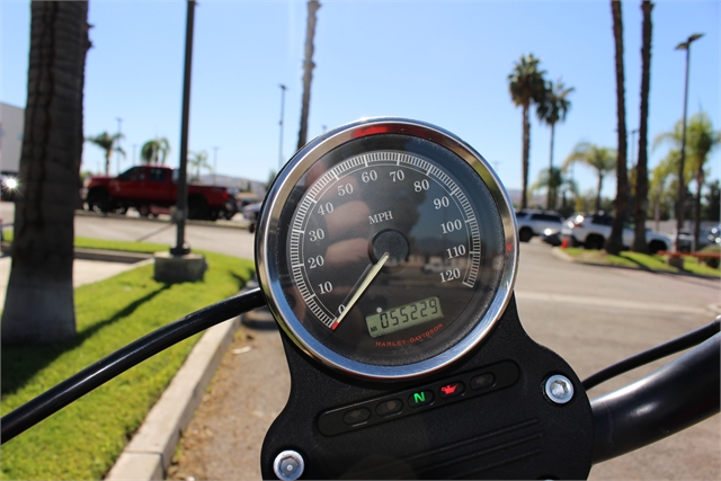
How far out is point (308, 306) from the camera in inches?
40.6

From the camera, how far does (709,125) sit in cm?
2617

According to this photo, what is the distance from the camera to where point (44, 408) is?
90 cm

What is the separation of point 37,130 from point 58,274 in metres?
1.22

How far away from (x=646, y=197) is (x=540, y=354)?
21.1 metres

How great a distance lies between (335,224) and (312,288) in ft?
0.42

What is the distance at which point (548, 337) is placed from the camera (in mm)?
6977

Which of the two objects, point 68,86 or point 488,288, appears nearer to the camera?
point 488,288

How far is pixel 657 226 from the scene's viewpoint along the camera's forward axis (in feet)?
151

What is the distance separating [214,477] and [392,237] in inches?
107

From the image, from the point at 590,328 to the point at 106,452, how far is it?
6494 mm

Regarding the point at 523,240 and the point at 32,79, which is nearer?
the point at 32,79

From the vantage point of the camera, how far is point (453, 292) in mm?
1104

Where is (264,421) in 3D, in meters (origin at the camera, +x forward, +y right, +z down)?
(4.01, -0.69, 1.31)

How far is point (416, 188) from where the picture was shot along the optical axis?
1076 millimetres

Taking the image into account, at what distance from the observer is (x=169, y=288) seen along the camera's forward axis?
24.1 ft

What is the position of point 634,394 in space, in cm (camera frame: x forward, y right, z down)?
(104, 51, 29)

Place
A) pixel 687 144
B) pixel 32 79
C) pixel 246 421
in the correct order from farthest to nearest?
pixel 687 144
pixel 32 79
pixel 246 421

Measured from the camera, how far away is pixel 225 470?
3314 millimetres

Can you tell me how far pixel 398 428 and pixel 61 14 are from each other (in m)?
5.03

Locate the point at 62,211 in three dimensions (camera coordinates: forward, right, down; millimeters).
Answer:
(4738, -2532, -249)

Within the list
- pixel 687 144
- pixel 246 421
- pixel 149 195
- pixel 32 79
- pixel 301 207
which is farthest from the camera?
pixel 687 144

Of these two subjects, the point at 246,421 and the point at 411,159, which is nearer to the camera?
the point at 411,159
